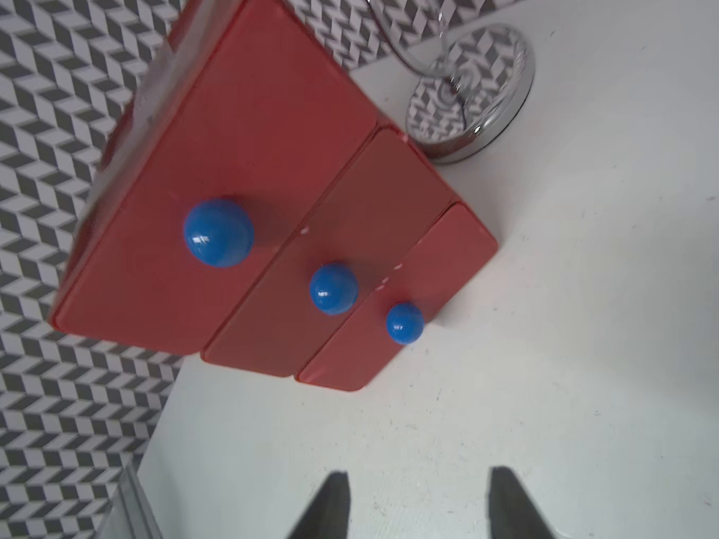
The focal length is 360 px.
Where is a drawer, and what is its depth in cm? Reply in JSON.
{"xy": [389, 197], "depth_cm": 22.1}
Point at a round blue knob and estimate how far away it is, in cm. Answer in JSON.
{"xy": [216, 228], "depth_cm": 16.6}
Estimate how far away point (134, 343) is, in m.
0.202
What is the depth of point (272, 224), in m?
0.198
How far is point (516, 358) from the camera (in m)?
0.247
